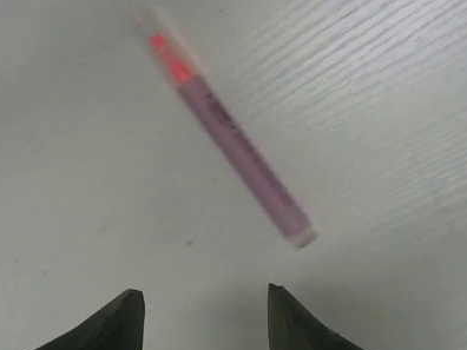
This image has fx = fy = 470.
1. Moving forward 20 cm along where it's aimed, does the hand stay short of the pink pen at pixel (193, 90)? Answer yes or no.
No.
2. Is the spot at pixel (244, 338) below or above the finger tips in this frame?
Below.
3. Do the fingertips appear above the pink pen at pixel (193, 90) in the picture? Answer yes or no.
No.
